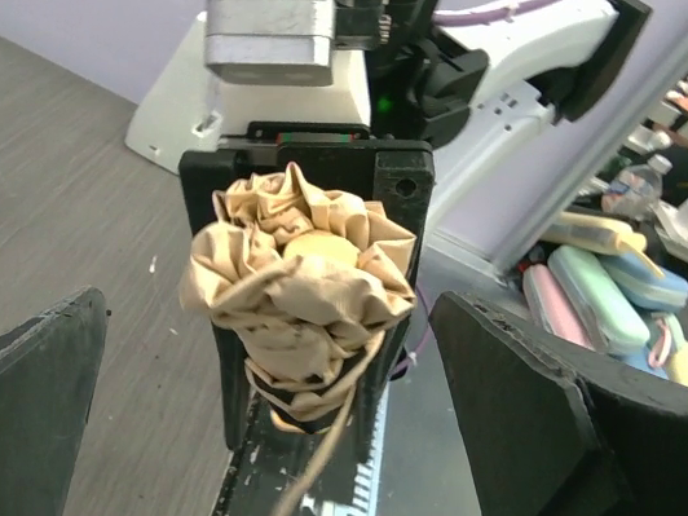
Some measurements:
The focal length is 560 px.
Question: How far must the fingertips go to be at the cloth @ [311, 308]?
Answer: 10 millimeters from the fingertips.

